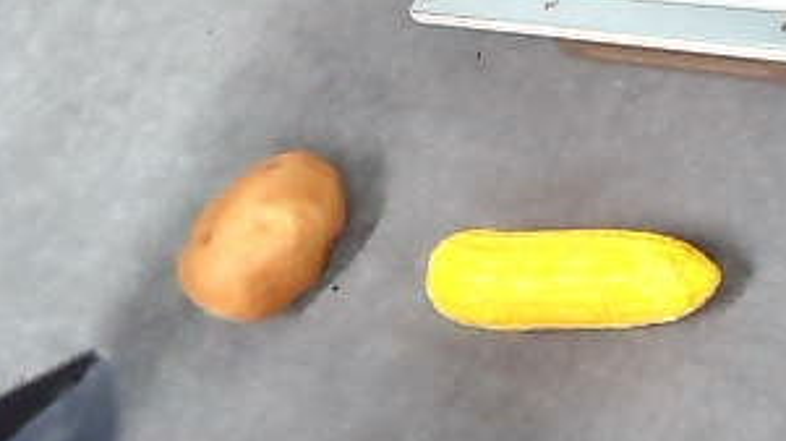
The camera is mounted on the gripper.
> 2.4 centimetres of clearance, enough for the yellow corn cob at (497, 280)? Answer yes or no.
No.
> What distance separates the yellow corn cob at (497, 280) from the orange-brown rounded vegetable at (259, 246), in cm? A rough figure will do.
13 centimetres.
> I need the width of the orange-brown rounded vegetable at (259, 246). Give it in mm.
61 millimetres.
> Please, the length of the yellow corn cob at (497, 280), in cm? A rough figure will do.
13 centimetres.
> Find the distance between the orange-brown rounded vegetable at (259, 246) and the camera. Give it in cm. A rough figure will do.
56 centimetres.
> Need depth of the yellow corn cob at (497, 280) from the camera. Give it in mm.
491 millimetres.
